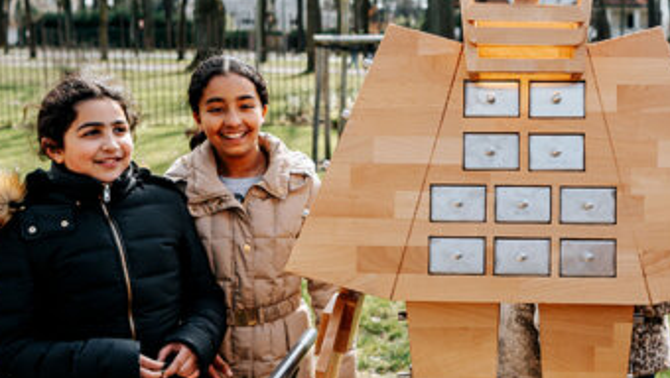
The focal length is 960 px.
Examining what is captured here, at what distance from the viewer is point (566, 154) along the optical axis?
2056 millimetres

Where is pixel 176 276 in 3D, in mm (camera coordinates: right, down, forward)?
(-385, 219, 2469)

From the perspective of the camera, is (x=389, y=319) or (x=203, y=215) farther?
(x=389, y=319)

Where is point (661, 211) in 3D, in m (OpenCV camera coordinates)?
(0.71, 0.05, 2.03)

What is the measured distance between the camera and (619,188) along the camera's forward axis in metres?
2.04

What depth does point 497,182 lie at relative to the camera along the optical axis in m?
2.08

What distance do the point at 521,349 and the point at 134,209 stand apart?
106cm

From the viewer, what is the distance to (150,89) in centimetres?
1925

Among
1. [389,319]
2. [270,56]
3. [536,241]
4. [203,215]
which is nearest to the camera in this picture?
[536,241]

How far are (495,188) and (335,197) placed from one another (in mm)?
359

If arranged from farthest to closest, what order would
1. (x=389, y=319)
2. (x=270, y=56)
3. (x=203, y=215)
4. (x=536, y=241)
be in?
(x=270, y=56), (x=389, y=319), (x=203, y=215), (x=536, y=241)

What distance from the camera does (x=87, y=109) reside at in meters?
2.41

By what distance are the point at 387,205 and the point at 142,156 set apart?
32.6ft

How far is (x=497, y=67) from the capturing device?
2.09 meters

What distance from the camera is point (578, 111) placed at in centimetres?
206

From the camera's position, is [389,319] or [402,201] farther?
[389,319]

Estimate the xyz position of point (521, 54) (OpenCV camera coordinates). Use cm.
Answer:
(41, -30, 210)

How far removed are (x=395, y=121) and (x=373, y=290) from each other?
0.38 metres

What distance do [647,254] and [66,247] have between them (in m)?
1.33

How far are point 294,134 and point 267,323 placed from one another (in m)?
10.6

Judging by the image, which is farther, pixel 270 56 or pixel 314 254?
pixel 270 56

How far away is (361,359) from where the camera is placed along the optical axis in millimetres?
5591

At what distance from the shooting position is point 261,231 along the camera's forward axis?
2.71m
